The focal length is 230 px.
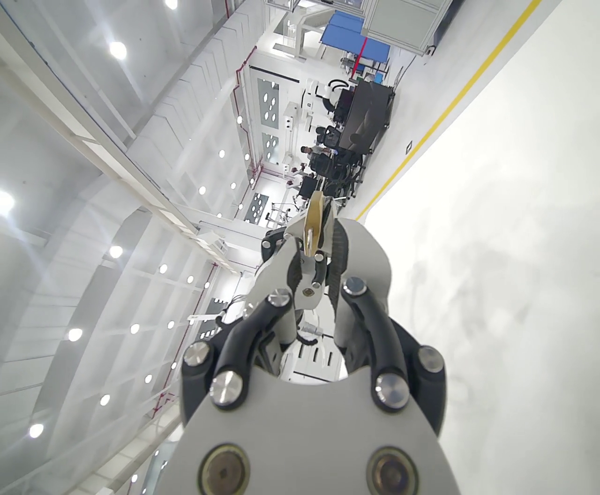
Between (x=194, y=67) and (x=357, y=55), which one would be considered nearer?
(x=194, y=67)

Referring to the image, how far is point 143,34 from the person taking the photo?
3429 mm

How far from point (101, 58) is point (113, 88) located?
41.8 cm

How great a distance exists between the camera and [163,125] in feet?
13.108

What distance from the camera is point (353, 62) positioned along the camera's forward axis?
5461 mm

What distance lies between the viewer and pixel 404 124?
112.39 inches

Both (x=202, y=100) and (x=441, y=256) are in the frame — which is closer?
(x=441, y=256)

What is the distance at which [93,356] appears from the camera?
3448 mm

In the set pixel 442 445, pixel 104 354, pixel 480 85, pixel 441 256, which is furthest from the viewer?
pixel 104 354

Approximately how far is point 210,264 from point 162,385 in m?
3.491

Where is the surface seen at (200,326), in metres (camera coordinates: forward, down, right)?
(6.396, 2.669, -2.927)

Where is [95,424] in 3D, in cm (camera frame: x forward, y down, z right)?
(358.8, 351.1, -380.5)

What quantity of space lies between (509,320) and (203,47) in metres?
6.694

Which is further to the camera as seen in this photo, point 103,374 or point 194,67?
point 194,67

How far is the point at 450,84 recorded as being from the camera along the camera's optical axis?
1873mm

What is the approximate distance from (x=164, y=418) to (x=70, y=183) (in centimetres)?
581.8

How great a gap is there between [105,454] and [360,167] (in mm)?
7899

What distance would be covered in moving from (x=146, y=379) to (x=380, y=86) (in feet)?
26.009

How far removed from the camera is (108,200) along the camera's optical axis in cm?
324.0

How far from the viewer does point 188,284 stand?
6251 millimetres

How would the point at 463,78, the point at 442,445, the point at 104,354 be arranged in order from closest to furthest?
the point at 442,445
the point at 463,78
the point at 104,354

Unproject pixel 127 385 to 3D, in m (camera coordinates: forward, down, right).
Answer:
(4.367, 3.174, -3.679)

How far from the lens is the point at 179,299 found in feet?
19.588
